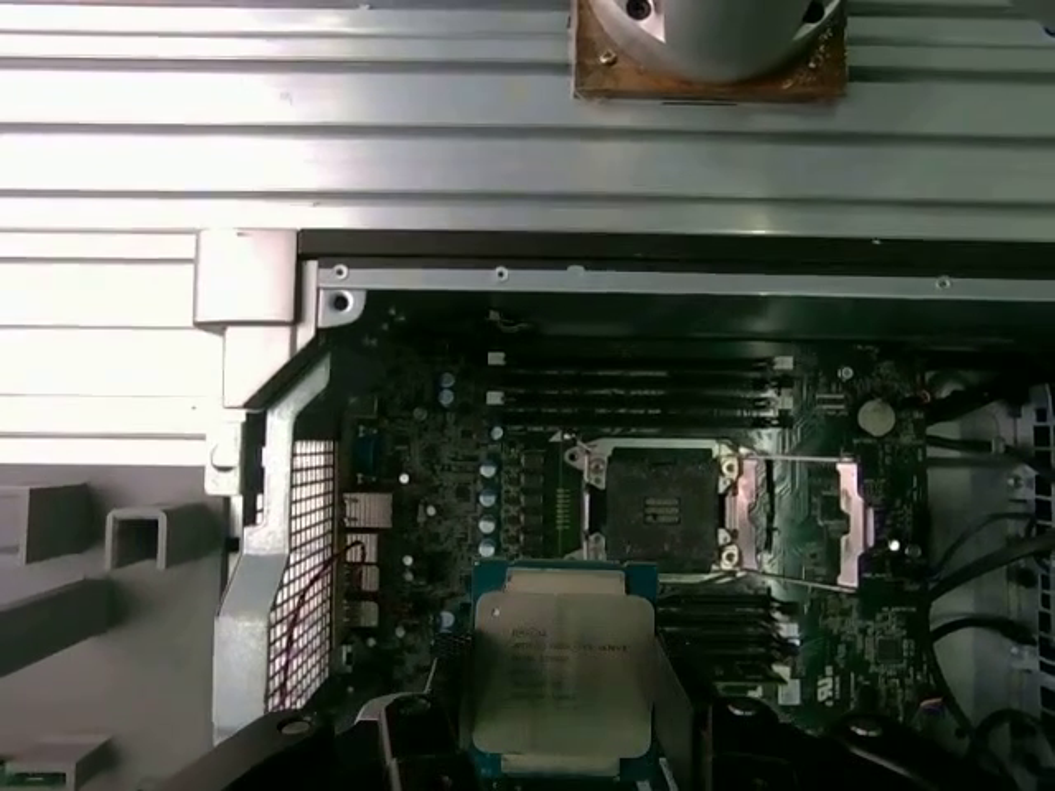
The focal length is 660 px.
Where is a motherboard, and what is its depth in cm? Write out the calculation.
Position in the image: (752, 468)
Endpoints: (345, 510), (927, 543)
Apparent size = sqrt((927 - 345)**2 + (543 - 510)**2) = 583 px
Real size ~ 30.3 cm
Distance from the camera = focal length * real size / apparent size = 660 * 30.3 / 583 = 34.3 cm
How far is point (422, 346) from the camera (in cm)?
35.0
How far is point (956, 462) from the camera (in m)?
0.361
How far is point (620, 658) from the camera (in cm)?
15.2
